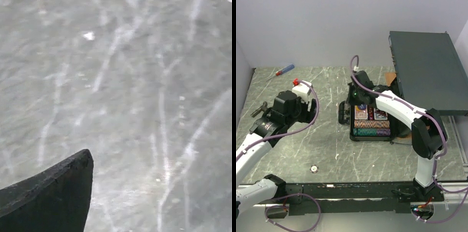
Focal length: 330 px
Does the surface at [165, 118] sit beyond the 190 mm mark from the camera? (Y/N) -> Y
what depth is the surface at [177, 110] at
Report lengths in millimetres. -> 371 mm
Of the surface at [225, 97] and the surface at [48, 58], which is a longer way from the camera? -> The surface at [48, 58]
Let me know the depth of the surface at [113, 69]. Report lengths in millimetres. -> 399 mm
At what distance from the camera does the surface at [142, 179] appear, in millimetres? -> 368 mm
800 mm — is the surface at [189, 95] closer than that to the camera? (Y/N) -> Y
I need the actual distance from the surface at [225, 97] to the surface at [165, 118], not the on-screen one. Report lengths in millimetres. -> 72 mm
